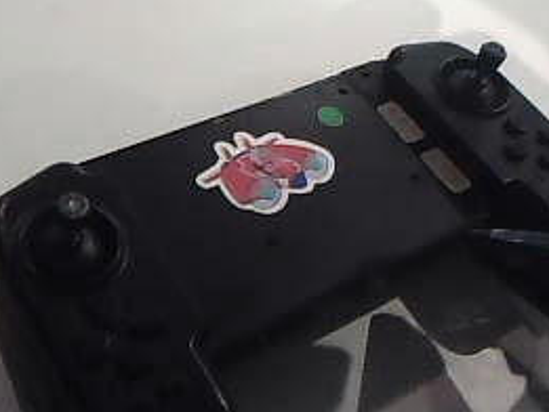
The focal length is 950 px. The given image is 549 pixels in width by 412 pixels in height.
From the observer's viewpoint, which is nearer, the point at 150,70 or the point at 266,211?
the point at 266,211

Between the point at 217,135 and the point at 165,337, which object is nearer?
the point at 165,337

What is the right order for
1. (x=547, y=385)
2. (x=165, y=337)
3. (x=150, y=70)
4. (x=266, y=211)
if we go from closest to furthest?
1. (x=165, y=337)
2. (x=266, y=211)
3. (x=547, y=385)
4. (x=150, y=70)

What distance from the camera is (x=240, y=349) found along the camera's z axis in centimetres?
29.4

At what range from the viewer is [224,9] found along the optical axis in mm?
417

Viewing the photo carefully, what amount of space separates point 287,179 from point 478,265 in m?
0.09

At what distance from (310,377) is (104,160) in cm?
9.9

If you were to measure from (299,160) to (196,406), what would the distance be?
0.11 metres

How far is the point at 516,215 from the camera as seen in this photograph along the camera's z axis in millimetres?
350

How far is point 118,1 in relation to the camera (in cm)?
40.4

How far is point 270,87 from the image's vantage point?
0.40 metres

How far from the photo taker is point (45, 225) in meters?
0.28

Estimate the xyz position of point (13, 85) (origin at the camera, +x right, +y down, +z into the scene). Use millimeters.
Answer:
(-101, -46, 362)

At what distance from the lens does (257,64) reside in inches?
15.87

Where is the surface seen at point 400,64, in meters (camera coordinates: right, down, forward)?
(0.049, -0.056, 0.371)

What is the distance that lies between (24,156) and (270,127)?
90 mm

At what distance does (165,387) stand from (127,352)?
14mm

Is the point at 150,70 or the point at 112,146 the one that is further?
the point at 150,70

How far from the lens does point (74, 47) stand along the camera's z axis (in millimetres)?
382

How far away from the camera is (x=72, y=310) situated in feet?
0.89

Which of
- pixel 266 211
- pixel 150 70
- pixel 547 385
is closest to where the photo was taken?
pixel 266 211

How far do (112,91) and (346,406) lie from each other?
15.0 centimetres

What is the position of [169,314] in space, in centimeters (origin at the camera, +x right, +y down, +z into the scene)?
(-3.0, 3.1, 27.7)
